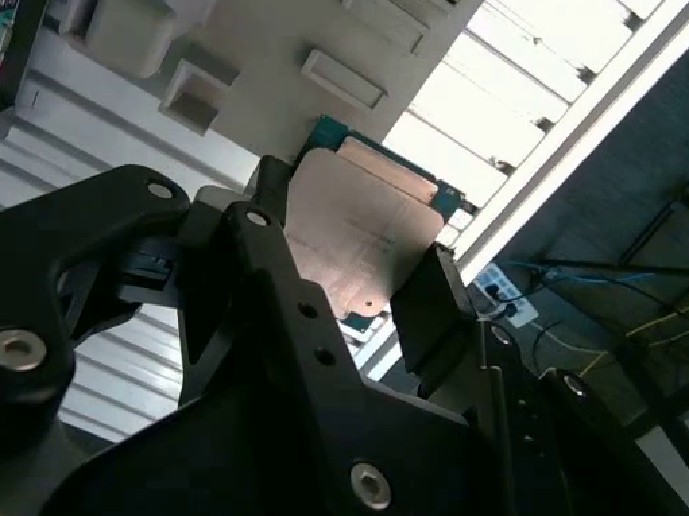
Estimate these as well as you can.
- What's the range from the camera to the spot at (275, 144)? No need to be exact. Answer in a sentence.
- From the viewpoint of this photo, the spot at (275, 144) is 38 centimeters away.
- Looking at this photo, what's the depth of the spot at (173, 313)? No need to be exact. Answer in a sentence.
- Relative to the camera, the spot at (173, 313) sits at a depth of 46 centimeters.
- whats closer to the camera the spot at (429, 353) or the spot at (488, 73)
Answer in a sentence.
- Between the spot at (488, 73) and the spot at (429, 353), the nearer to the camera turns out to be the spot at (429, 353).
